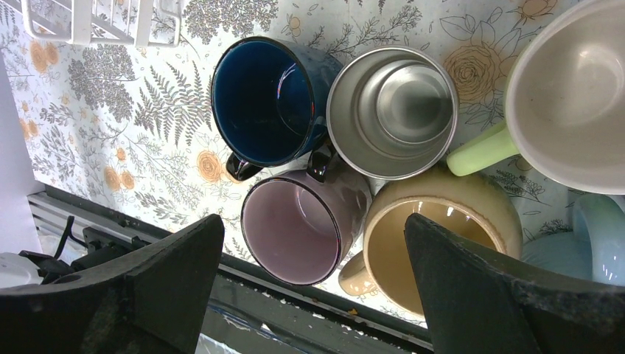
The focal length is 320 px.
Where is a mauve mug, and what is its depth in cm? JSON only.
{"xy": [302, 214], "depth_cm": 31.4}
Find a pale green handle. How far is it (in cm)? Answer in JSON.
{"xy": [491, 147], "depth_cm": 16.3}
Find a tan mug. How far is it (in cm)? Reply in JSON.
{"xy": [465, 203], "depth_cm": 17.7}
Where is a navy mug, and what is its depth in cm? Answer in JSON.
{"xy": [274, 75], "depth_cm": 28.3}
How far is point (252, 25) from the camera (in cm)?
30.4
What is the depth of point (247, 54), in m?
0.233
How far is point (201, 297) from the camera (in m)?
0.121
